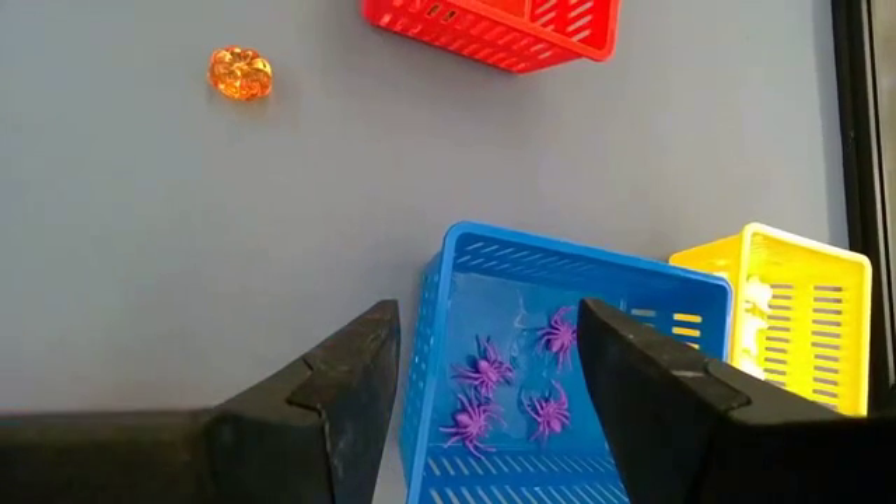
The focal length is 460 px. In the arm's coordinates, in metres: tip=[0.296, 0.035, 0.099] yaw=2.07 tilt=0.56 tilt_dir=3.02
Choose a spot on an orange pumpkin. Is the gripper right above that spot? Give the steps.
Orange pumpkin: at (240, 73)
Going straight down, the gripper lands at: (385, 310)
Error right in the image ≈ -0.065 m
Error up in the image ≈ 0.094 m
Image right, in the arm's axes = (cos(yaw), sin(yaw)) = (cos(2.07), sin(2.07)) = (-0.479, 0.878)
Image up, in the arm's axes = (-sin(yaw), cos(yaw)) = (-0.878, -0.479)
Move = error right × image right + error up × image up = -0.065 × (-0.479, 0.878) + 0.094 × (-0.878, -0.479) = (-0.051, -0.102) m
Target = tip + move = (0.296, 0.035) + (-0.051, -0.102) = (0.245, -0.067) m
Length of the move = √((-0.051)² + (-0.102)²) = 0.114 m
Lined up (within 0.02 m)? 0.114 ≥ 0.02, so no
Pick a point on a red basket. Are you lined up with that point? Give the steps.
Red basket: at (493, 28)
Going straight down, the gripper lands at: (385, 310)
Error right in the image ≈ 0.034 m
Error up in the image ≈ 0.119 m
Image right, in the arm's axes = (cos(yaw), sin(yaw)) = (cos(2.07), sin(2.07)) = (-0.479, 0.878)
Image up, in the arm's axes = (-sin(yaw), cos(yaw)) = (-0.878, -0.479)
Move = error right × image right + error up × image up = 0.034 × (-0.479, 0.878) + 0.119 × (-0.878, -0.479) = (-0.121, -0.027) m
Target = tip + move = (0.296, 0.035) + (-0.121, -0.027) = (0.175, 0.008) m
Length of the move = √((-0.121)² + (-0.027)²) = 0.124 m
Lined up (within 0.02 m)? 0.124 ≥ 0.02, so no
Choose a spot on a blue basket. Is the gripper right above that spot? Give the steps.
Blue basket: at (569, 273)
Going straight down, the gripper lands at: (385, 310)
Error right in the image ≈ 0.083 m
Error up in the image ≈ 0.019 m
Image right, in the arm's axes = (cos(yaw), sin(yaw)) = (cos(2.07), sin(2.07)) = (-0.479, 0.878)
Image up, in the arm's axes = (-sin(yaw), cos(yaw)) = (-0.878, -0.479)
Move = error right × image right + error up × image up = 0.083 × (-0.479, 0.878) + 0.019 × (-0.878, -0.479) = (-0.056, 0.064) m
Target = tip + move = (0.296, 0.035) + (-0.056, 0.064) = (0.240, 0.099) m
Length of the move = √((-0.056)² + 0.064²) = 0.085 m
Lined up (within 0.02 m)? 0.085 ≥ 0.02, so no
